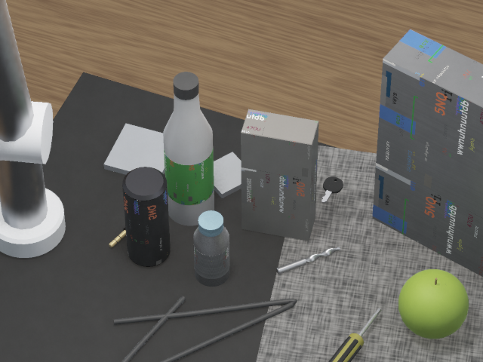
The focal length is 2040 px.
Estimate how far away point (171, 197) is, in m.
2.526
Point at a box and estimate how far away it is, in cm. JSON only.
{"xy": [278, 174], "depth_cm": 245.1}
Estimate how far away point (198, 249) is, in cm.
244.4
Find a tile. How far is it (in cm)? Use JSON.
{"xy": [227, 175], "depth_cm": 259.4}
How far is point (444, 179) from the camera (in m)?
2.416
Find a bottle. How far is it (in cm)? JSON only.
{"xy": [211, 250], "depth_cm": 243.5}
